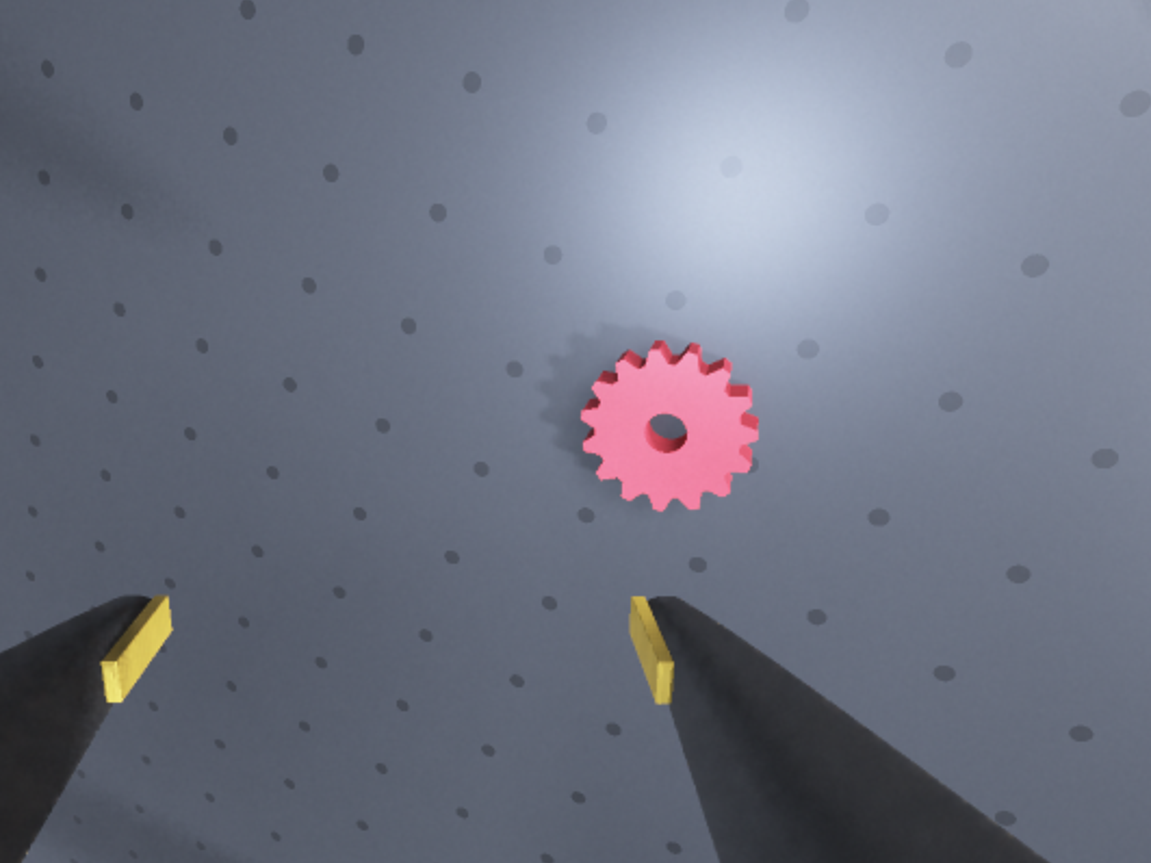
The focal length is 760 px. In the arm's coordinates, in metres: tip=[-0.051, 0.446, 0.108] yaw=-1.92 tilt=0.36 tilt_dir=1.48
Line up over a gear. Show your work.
Gear: at (670, 456)
Where the gripper would land: (580, 373)
Error right in the image ≈ 0.028 m
Error up in the image ≈ -0.018 m
Image right, in the arm's axes = (cos(yaw), sin(yaw)) = (cos(-1.92), sin(-1.92)) = (-0.342, -0.940)
Image up, in the arm's axes = (-sin(yaw), cos(yaw)) = (0.940, -0.342)
Move = error right × image right + error up × image up = 0.028 × (-0.342, -0.940) + (-0.018) × (0.940, -0.342) = (-0.026, -0.020) m
Target = tip + move = (-0.051, 0.446) + (-0.026, -0.020) = (-0.077, 0.426) m
Length of the move = √((-0.026)² + (-0.020)²) = 0.033 m
Lined up before moving (within 0.02 m)? 0.033 ≥ 0.02, so no
